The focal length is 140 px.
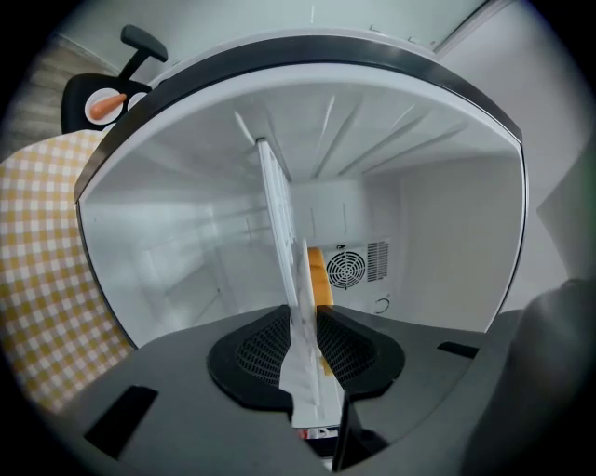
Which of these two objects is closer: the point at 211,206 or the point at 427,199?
the point at 427,199

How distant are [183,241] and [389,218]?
36.1 centimetres

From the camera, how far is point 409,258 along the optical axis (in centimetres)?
24.8

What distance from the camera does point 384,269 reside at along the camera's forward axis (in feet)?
0.904

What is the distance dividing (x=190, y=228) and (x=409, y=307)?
44.9 centimetres

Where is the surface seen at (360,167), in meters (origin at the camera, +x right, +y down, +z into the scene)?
(0.078, -0.091, 0.167)

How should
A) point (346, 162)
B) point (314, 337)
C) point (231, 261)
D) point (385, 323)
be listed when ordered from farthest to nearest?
point (231, 261), point (346, 162), point (314, 337), point (385, 323)

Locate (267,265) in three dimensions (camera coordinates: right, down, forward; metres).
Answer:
(-0.067, 0.057, 0.271)

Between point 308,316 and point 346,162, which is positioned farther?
point 346,162

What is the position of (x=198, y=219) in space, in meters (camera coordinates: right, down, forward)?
(-0.179, -0.029, 0.213)

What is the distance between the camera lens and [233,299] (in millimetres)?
277

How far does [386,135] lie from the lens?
7.3 cm

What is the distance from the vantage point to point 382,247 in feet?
0.869

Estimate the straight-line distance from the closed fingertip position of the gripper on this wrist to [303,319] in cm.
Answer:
1.6

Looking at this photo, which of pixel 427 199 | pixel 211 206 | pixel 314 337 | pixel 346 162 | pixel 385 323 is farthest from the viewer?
pixel 211 206

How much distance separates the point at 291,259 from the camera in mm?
112

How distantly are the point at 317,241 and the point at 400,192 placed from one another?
0.631 ft

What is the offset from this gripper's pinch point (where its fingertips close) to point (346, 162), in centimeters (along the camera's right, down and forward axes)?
(4.1, -13.4, 2.8)

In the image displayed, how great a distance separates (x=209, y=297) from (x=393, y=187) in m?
0.398

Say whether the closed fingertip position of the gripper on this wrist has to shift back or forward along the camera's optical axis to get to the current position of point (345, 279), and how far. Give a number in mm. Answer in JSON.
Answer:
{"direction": "forward", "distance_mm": 161}

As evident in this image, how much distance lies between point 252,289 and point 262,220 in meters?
0.150

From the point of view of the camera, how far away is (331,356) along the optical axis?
0.250ft

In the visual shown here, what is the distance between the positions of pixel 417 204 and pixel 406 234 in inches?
2.71

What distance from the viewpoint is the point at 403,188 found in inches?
8.98

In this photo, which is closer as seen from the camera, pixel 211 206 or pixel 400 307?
pixel 211 206

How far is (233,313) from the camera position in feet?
0.885

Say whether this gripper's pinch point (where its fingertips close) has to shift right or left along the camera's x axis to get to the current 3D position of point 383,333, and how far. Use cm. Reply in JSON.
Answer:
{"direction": "right", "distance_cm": 3.0}
